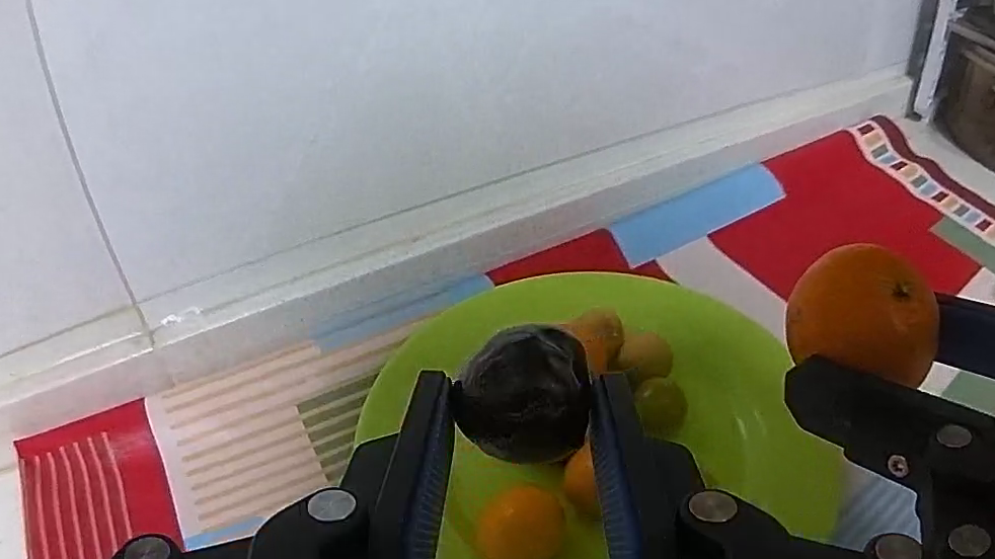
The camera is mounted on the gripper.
Q: If someone pokes the right side of the dark fruit @ <519, 396> from the camera's perspective, does it slide farther or closer with respect to the orange @ <862, 310>?
A: farther
Q: If y increases upward from the bottom of the image, is the y of the dark fruit @ <519, 396> minus the y of the orange @ <862, 310> negative or positive?
A: negative
Q: A box must be placed so both the orange @ <862, 310> and the dark fruit @ <519, 396> are to its right in the image. Which one should it sit just beside, the orange @ <862, 310> or the dark fruit @ <519, 396>?
A: the dark fruit
Q: If the image were displayed upside down on a monitor, which of the dark fruit @ <519, 396> or the orange @ <862, 310> would a viewer see further up the screen?
A: the dark fruit
